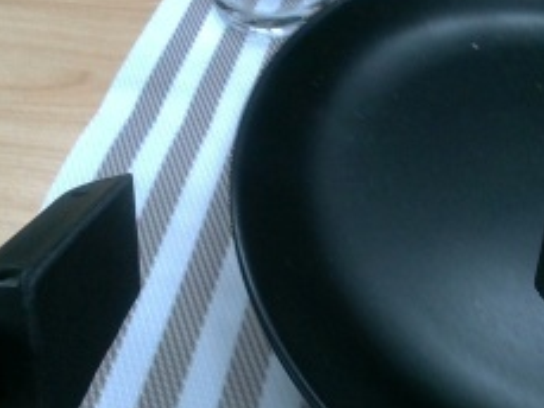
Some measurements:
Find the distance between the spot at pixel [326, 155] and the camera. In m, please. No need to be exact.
About 0.18 m.
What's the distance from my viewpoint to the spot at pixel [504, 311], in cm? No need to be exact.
The spot at pixel [504, 311] sits about 15 cm away.
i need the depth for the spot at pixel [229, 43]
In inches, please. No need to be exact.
Approximately 9 in.
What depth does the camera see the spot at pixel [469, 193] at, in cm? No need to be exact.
The depth is 17 cm.
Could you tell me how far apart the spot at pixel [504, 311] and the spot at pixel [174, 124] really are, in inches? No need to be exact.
It's about 5 in.
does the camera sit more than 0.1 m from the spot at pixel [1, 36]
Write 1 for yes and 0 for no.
1
